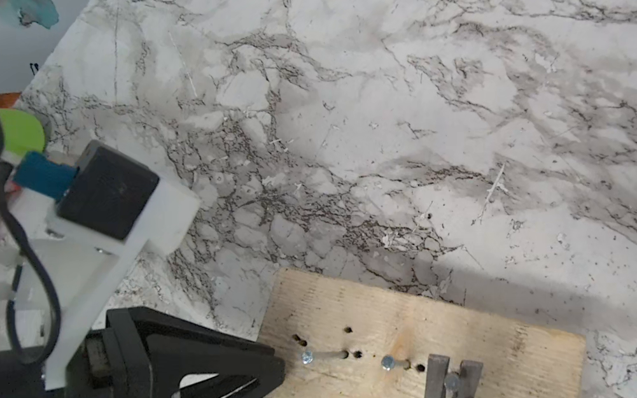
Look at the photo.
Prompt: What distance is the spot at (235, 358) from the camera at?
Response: About 0.238 m

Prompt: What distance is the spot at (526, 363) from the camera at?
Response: About 0.209 m

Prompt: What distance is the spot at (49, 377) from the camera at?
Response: About 0.203 m

